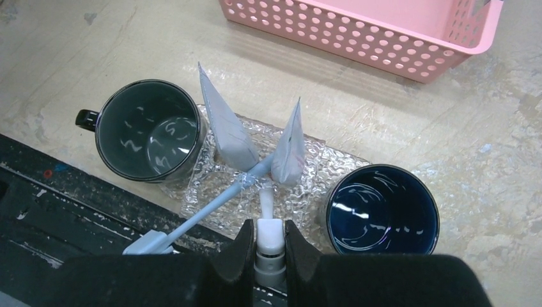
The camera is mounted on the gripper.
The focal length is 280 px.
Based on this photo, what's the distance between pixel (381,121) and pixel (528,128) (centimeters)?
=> about 17.1 cm
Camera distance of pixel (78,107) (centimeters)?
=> about 33.8 cm
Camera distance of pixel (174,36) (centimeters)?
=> about 35.3 cm
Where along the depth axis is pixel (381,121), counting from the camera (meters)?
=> about 0.326 m
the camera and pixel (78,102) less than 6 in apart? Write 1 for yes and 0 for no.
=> 0
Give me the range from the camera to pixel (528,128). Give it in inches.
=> about 12.6 in
